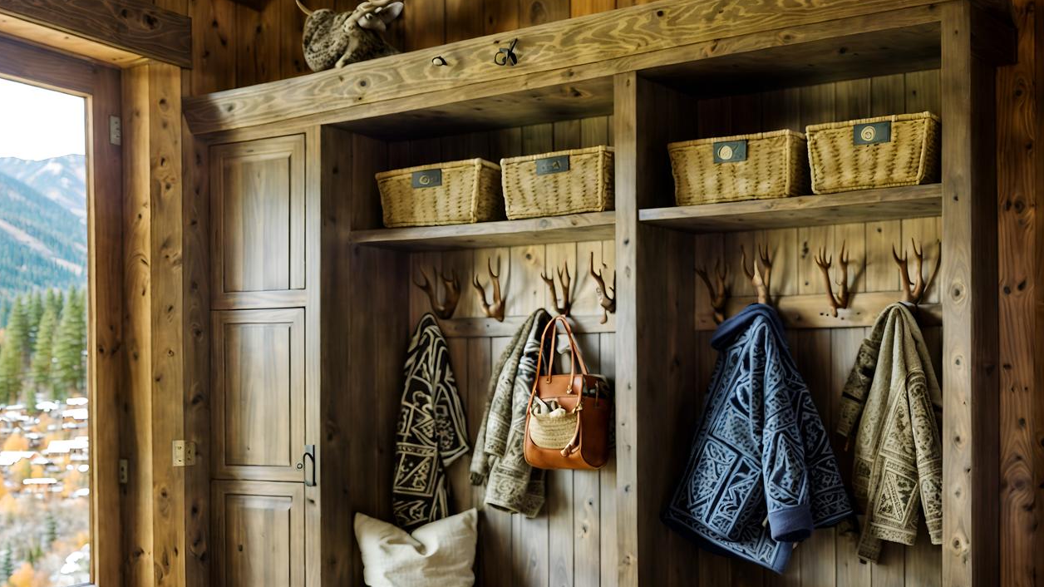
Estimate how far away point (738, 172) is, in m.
2.930
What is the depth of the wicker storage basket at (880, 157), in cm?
273.2
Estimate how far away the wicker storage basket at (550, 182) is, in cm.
322.5
